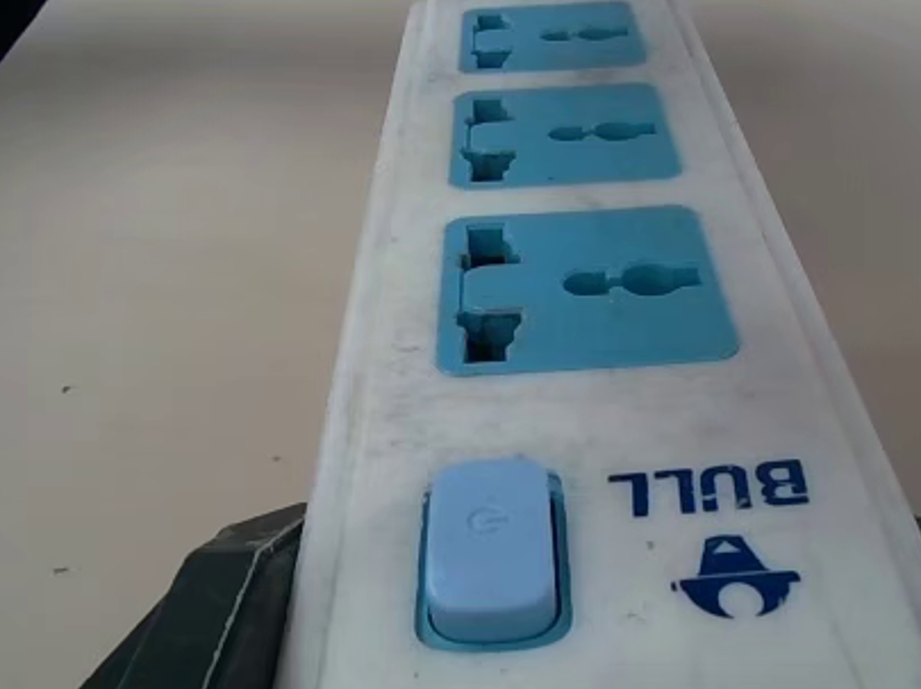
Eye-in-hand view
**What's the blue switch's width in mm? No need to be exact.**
10 mm

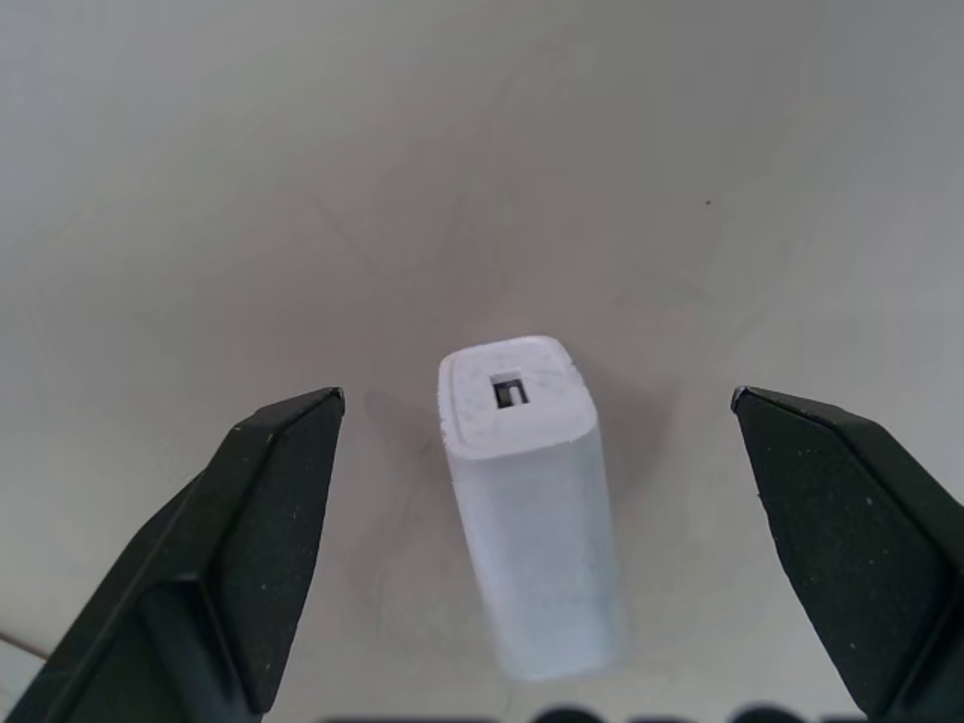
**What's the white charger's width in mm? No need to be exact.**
23 mm

